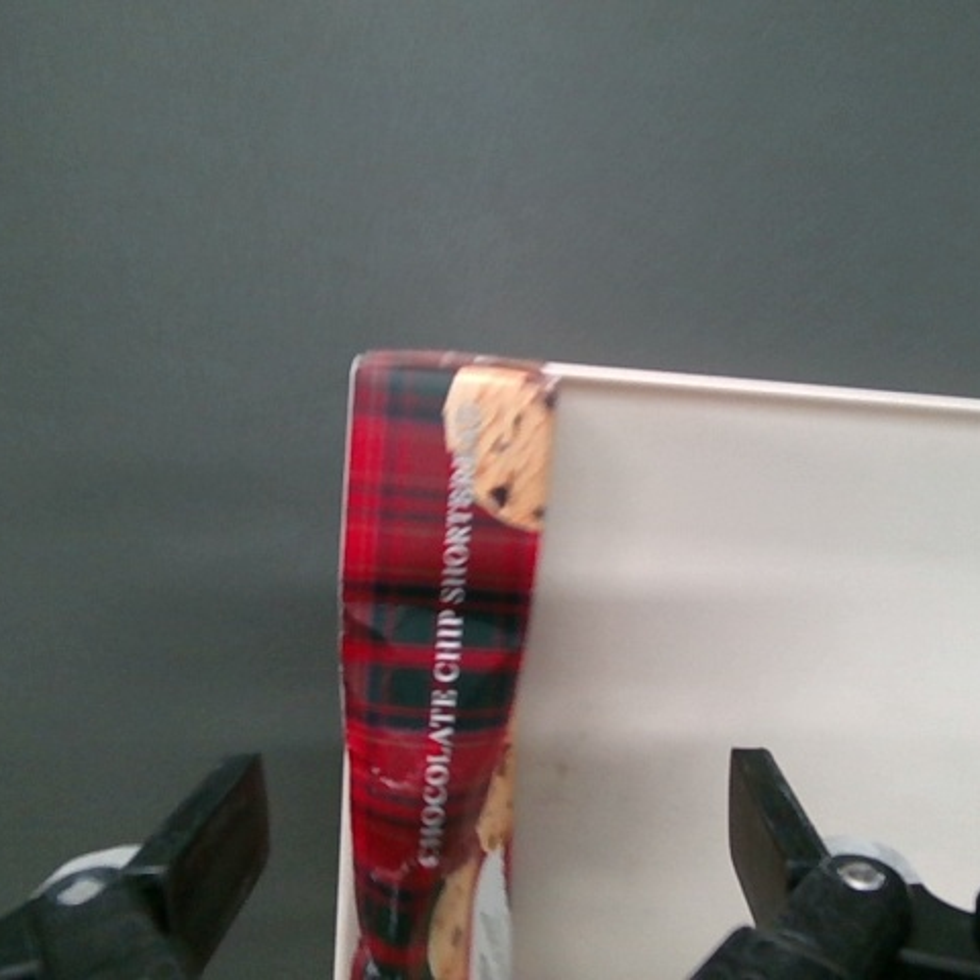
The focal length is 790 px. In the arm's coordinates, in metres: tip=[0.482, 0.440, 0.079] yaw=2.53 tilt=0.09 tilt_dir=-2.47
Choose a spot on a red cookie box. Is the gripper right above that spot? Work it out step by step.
Red cookie box: pixel (433, 615)
Where the gripper would land: (492, 754)
Gap right in the image: about -0.012 m
Gap up in the image: about 0.031 m
Image right, in the arm's axes = (cos(yaw), sin(yaw)) = (cos(2.53), sin(2.53)) = (-0.819, 0.574)
Image up, in the arm's axes = (-sin(yaw), cos(yaw)) = (-0.574, -0.819)
Move = gap right * image right + gap up * image up = -0.012 * (-0.819, 0.574) + 0.031 * (-0.574, -0.819) = (-0.008, -0.032) m
Goal = tip + move = (0.482, 0.440) + (-0.008, -0.032) = (0.474, 0.408) m
Distance to move = sqrt((-0.008)^2 + (-0.032)^2) = 0.033 m
Lined up (within 0.02 m)? 0.033 >= 0.02, so no
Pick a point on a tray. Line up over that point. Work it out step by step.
Tray: pixel (872, 615)
Where the gripper would land: (492, 754)
Gap right in the image: about 0.119 m
Gap up in the image: about 0.006 m
Image right, in the arm's axes = (cos(yaw), sin(yaw)) = (cos(2.53), sin(2.53)) = (-0.819, 0.574)
Image up, in the arm's axes = (-sin(yaw), cos(yaw)) = (-0.574, -0.819)
Move = gap right * image right + gap up * image up = 0.119 * (-0.819, 0.574) + 0.006 * (-0.574, -0.819) = (-0.101, 0.063) m
Goal = tip + move = (0.482, 0.440) + (-0.101, 0.063) = (0.381, 0.503) m
Distance to move = sqrt((-0.101)^2 + 0.063^2) = 0.119 m
Already lined up (within 0.02 m)? 0.119 >= 0.02, so no
